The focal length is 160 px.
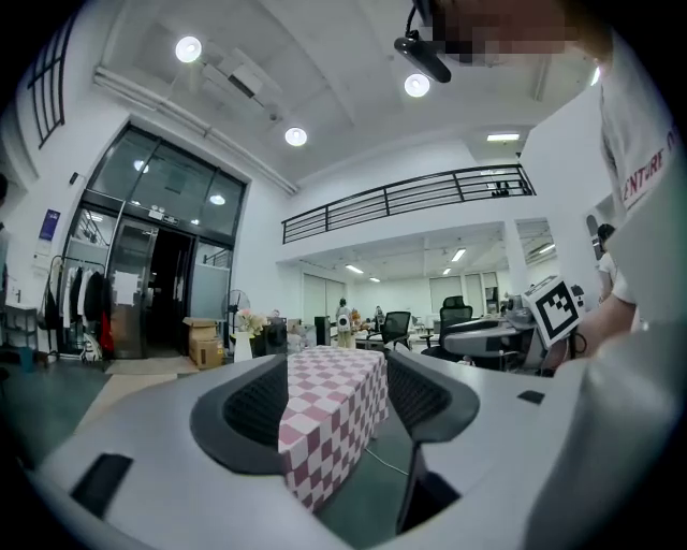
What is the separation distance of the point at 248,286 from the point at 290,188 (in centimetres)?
333.7

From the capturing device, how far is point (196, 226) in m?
2.75

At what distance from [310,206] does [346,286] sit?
178.84 inches

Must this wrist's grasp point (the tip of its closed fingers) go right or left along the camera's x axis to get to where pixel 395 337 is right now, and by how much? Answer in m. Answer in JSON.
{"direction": "right", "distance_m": 0.886}

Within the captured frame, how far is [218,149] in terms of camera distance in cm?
279.5

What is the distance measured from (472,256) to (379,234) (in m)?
3.96

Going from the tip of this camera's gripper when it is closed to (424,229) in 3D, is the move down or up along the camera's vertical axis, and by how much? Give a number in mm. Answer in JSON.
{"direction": "up", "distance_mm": 890}

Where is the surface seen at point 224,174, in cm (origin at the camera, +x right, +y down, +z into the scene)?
(-304.6, -269.7, 336.5)

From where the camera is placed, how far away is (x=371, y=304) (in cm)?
784.2

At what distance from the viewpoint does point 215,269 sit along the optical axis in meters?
3.19

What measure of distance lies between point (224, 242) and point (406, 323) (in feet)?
13.95

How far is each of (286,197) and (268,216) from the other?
113.4 centimetres

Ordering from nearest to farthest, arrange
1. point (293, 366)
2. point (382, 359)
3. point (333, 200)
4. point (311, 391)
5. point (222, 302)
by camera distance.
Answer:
point (311, 391), point (293, 366), point (382, 359), point (222, 302), point (333, 200)

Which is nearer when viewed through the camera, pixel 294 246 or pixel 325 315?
pixel 294 246

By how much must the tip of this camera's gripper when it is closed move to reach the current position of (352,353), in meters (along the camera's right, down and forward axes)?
(0.091, 0.528, 1.017)

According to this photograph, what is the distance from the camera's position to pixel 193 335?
215.6cm

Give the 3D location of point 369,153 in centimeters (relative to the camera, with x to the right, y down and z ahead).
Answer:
(81.4, -327.7, 368.2)

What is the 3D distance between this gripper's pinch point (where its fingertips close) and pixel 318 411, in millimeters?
548

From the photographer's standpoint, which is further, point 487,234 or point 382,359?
point 487,234

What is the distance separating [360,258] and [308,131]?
3950 millimetres

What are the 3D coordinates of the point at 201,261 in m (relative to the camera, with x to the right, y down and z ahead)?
(-3.026, -0.308, 2.915)

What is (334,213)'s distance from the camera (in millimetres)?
3960

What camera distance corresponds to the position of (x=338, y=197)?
13.127 ft

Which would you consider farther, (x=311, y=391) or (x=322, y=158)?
(x=322, y=158)

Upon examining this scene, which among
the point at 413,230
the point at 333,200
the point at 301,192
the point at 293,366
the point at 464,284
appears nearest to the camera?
the point at 293,366

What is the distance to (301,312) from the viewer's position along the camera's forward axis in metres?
5.13

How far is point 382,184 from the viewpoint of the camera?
3444mm
